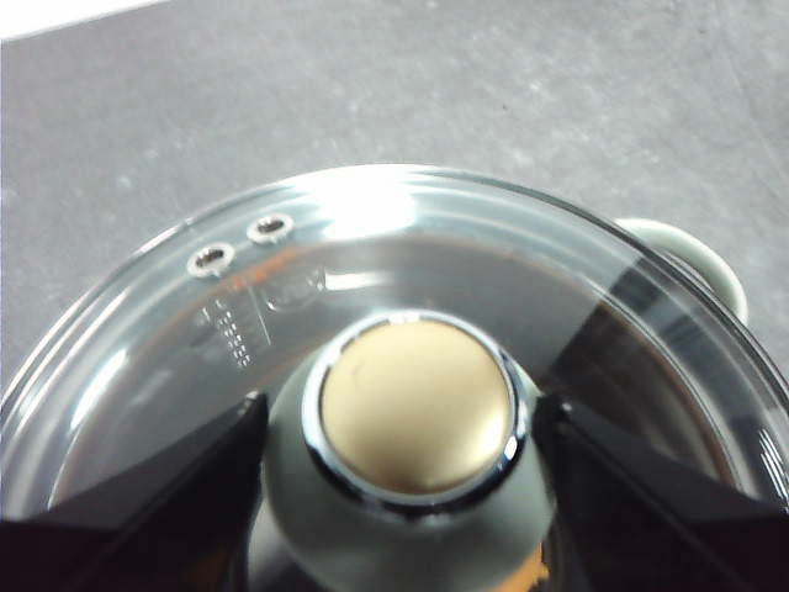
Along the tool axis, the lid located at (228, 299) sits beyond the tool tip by 7.3 cm.
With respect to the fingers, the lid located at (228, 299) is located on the left.
